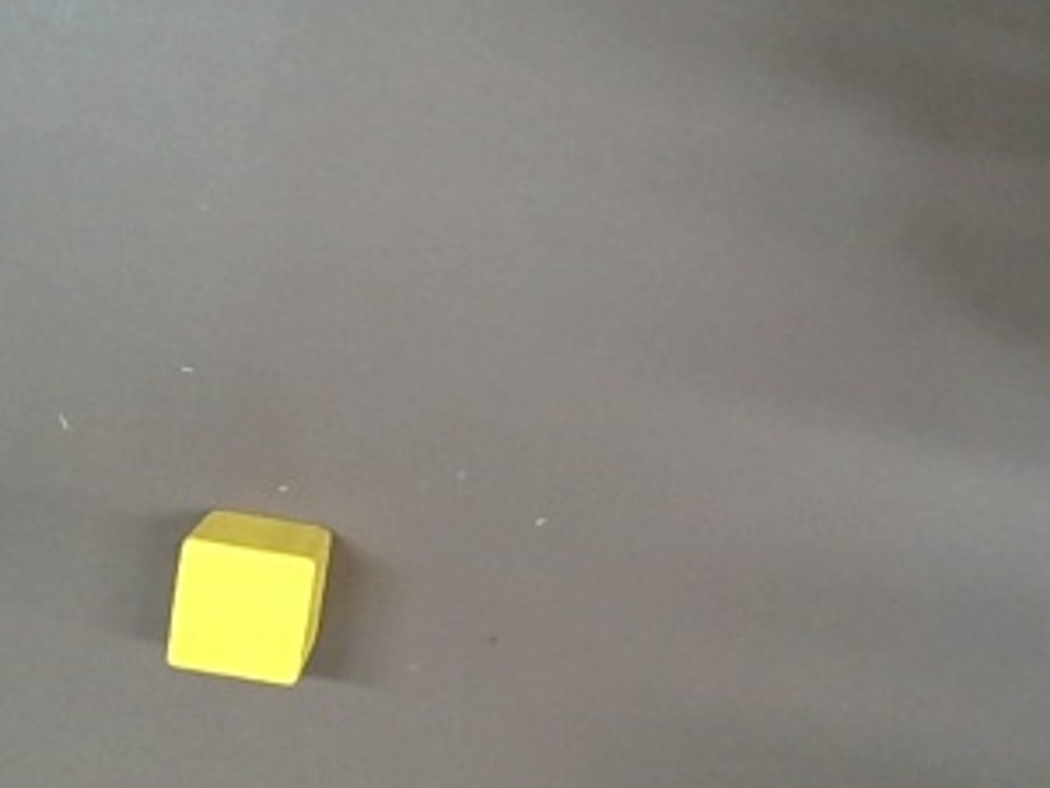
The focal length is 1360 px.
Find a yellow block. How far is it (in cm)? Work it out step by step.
Pixel: (250, 600)
Edges: (172, 584), (324, 609)
Size in pixels = √((324 − 172)² + (609 − 584)²) = 154 px
Real size ≈ 5.6 cm
Distance from the camera = focal length × real size / size in pixels = 1360 × 5.6 / 154 = 49.5 cm
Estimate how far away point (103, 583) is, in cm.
54.7
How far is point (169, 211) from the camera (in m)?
0.523
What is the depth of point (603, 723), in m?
0.554
